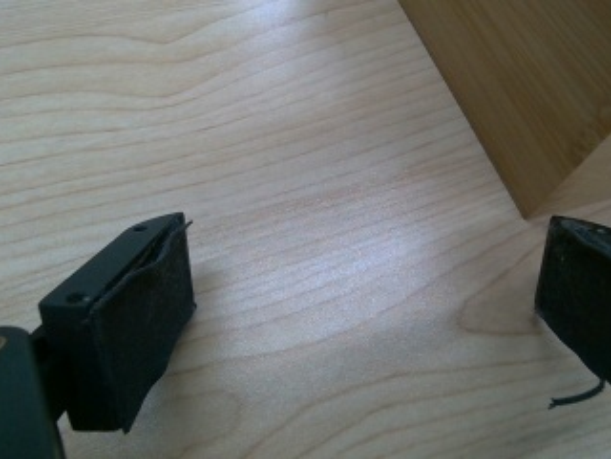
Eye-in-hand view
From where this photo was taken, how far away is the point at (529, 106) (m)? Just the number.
0.100
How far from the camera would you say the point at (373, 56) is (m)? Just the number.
0.139
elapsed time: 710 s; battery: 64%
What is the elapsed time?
710 s
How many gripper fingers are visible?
Two
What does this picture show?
Two black gripper fingers are open above a pale wood-grain surface, with part of a brown wooden object in the upper right corner.
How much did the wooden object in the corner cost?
I can't tell its price from the photo.
